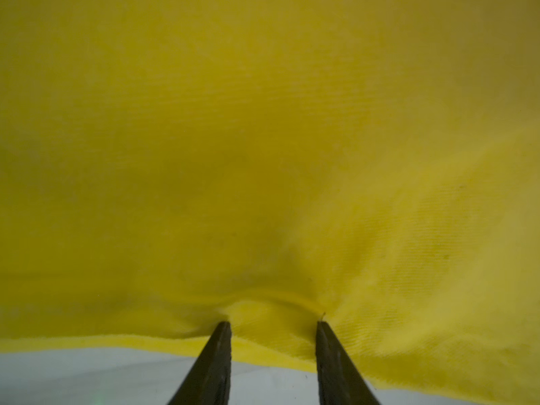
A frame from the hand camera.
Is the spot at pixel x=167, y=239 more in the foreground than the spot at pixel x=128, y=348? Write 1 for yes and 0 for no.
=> 1
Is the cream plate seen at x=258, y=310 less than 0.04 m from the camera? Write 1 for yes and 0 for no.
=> I don't see any cream plate in this image.
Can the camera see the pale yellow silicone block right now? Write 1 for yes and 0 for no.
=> 0
